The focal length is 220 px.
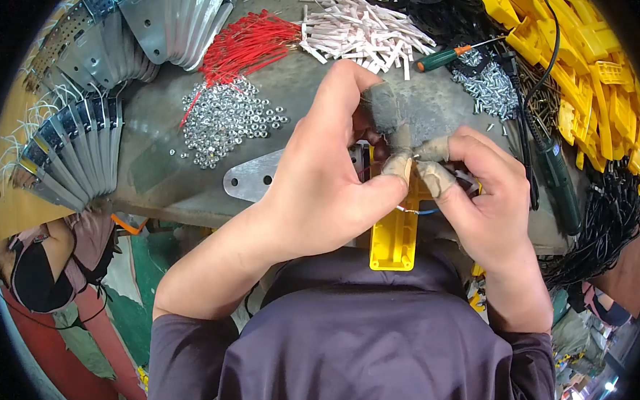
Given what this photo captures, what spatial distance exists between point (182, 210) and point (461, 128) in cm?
28.4

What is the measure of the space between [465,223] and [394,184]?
5.9cm

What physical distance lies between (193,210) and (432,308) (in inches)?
10.64

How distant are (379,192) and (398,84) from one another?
0.495 feet

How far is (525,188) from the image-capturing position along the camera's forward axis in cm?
8.9

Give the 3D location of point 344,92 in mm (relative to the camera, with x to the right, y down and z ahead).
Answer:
(11, -51, 97)

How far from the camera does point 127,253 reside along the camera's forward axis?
1.112m

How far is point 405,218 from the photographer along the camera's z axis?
205 mm

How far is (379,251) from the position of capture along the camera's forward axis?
216mm

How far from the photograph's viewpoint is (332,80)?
97 millimetres

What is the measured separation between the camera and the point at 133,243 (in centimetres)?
111.1

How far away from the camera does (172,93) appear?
0.207 metres

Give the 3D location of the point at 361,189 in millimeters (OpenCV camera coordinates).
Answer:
(22, -6, 121)

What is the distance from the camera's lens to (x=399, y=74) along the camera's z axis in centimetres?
19.9

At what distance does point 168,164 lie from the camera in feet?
0.715

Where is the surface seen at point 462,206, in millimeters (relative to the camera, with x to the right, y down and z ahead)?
(93, 3, 124)

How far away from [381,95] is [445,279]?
25.8cm
